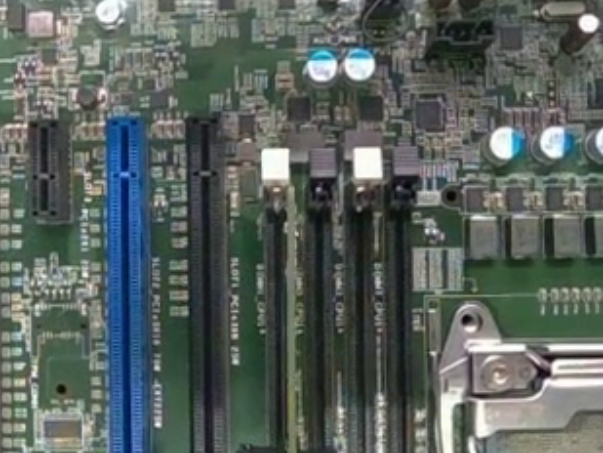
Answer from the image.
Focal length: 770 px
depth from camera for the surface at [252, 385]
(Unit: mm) 199 mm.
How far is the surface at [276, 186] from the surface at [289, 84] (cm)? 3.2 cm.
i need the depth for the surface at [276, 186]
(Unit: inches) 7.3 in.
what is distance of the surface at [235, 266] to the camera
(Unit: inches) 7.9 in.
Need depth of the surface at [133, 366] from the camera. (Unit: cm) 19.5 cm.
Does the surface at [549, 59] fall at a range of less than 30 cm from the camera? Yep.
